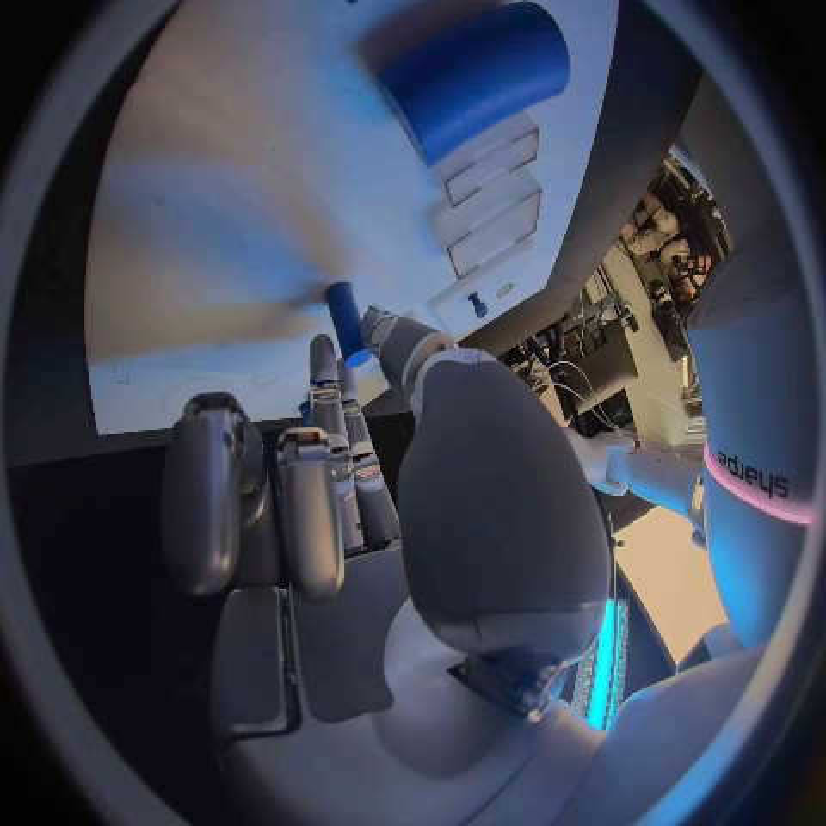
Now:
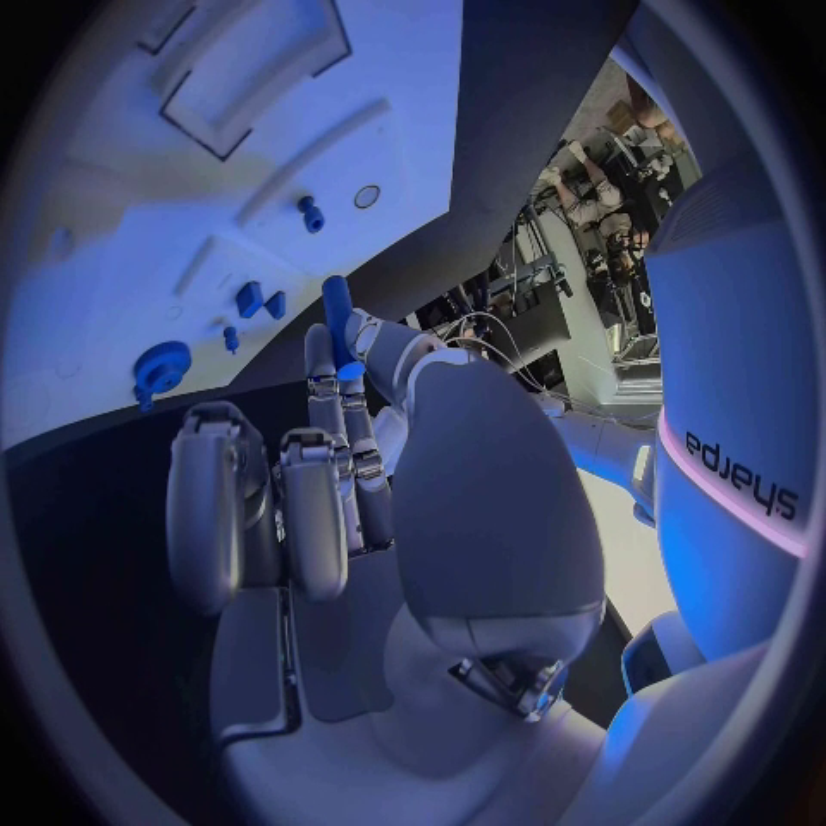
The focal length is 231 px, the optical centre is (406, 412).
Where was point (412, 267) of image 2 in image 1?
[509, 326]
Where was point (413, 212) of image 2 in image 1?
[524, 292]
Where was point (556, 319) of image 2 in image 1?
[623, 356]
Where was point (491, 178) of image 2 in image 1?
[576, 260]
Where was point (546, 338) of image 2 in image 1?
[614, 376]
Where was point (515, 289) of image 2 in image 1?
[583, 330]
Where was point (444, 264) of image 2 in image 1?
[531, 320]
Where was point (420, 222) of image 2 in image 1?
[526, 297]
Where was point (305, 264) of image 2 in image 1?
[452, 330]
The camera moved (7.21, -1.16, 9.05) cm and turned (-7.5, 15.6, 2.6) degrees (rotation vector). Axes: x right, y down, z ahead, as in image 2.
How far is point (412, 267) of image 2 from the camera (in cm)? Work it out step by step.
Match in image 1: (509, 326)
Lens distortion: too large to triangulate
Depth by eye: about 35.9 cm
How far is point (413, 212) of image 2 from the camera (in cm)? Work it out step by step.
Match in image 1: (524, 292)
Lens distortion: too large to triangulate
Depth by eye: about 20.9 cm
